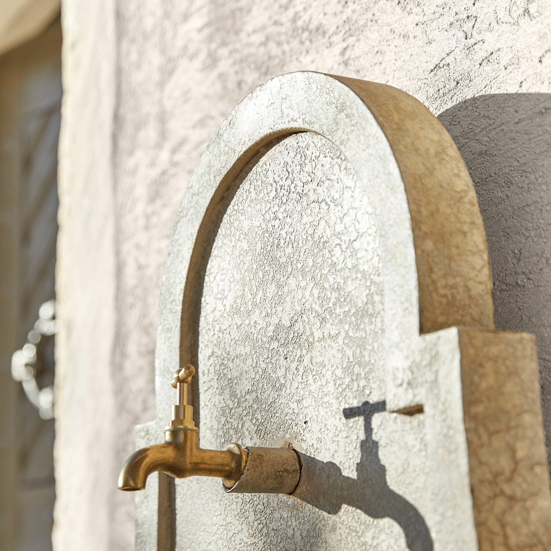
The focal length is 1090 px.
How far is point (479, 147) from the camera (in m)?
1.10
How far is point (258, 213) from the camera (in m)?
1.24
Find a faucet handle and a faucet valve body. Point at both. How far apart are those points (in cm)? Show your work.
Faucet handle: at (182, 404), depth ≈ 111.2 cm
Faucet valve body: at (209, 460), depth ≈ 108.5 cm
Difference in the image plane ≈ 6.0 cm
Depth difference = 111.2 - 108.5 = 2.7 cm
Straight-line distance = √(difference in the image plane² + depth difference²) = √(6.0² + 2.7²) = 6.6 cm
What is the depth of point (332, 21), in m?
1.33
